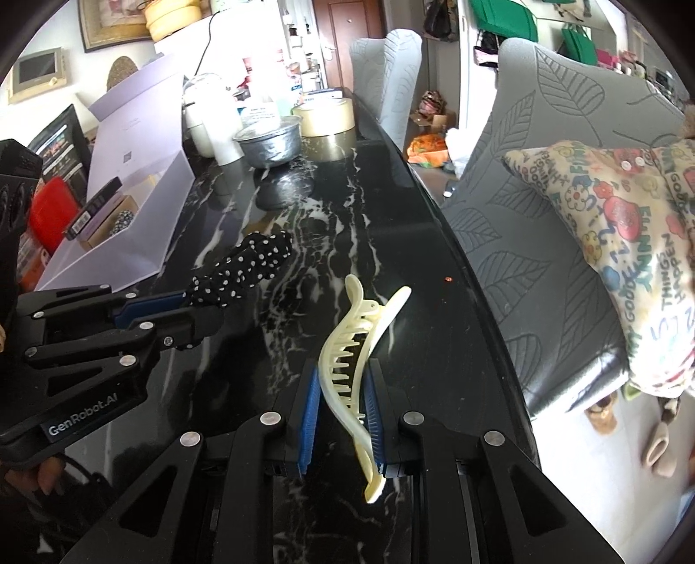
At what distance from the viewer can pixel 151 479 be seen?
4.5 centimetres

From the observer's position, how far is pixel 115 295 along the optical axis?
113mm

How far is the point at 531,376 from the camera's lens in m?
0.23

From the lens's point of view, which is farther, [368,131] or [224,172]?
[368,131]

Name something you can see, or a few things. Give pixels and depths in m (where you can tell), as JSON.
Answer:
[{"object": "metal bowl", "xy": [269, 143], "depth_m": 0.272}, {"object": "open lilac box", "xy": [126, 226]}, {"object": "tape roll", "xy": [326, 117], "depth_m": 0.350}, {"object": "printed cushion", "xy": [630, 243]}]

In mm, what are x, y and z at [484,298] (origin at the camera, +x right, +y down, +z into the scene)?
(94, 2, 158)

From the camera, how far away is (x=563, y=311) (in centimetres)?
20.4

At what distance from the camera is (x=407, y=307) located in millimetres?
159

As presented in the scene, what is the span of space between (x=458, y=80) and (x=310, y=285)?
2.04 metres

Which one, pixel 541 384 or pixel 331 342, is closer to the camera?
pixel 331 342

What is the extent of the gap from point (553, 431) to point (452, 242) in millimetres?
264

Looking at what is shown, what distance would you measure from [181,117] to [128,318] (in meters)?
0.41

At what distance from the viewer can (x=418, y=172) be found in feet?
5.36

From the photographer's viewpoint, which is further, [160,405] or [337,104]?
[337,104]

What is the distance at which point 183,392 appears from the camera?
0.14 m

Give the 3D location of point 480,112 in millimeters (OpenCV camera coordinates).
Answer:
(958, -1275, 1340)

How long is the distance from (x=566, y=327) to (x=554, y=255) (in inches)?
3.12

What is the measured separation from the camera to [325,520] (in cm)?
9.1
